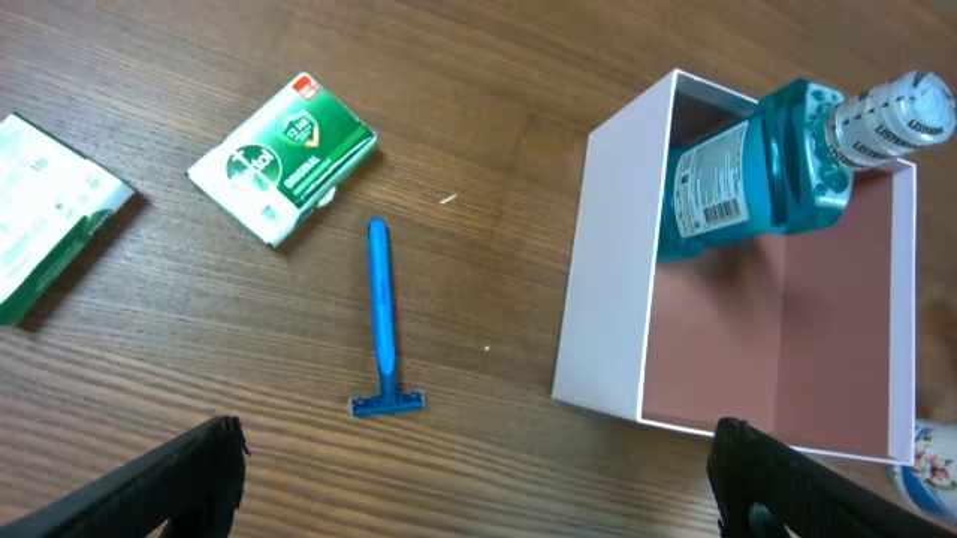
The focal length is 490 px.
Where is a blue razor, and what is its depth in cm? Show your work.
Location: (386, 323)
Opposite edges: (388, 230), (388, 413)
Apparent span = 413 - 230 = 183 px
Real span ~ 10.8 cm
Distance from the camera = focal length * real span / apparent span = 490 * 10.8 / 183 = 28.9 cm
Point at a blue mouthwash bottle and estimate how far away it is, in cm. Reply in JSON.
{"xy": [748, 171], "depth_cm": 26.1}
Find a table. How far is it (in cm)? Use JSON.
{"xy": [178, 359], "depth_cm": 25.6}
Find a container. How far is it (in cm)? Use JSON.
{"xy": [600, 284], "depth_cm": 28.6}
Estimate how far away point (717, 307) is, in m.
0.364
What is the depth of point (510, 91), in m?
0.338
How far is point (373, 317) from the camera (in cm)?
28.9
